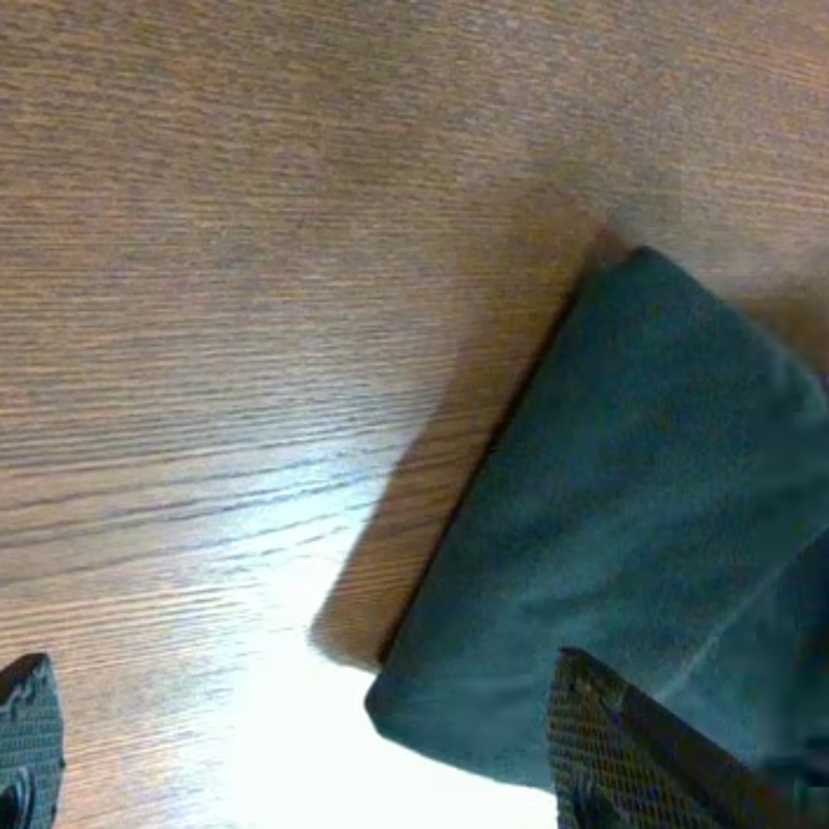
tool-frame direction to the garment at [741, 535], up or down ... down
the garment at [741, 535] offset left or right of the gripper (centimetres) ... right: 13.2
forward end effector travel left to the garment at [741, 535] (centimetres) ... 12.2
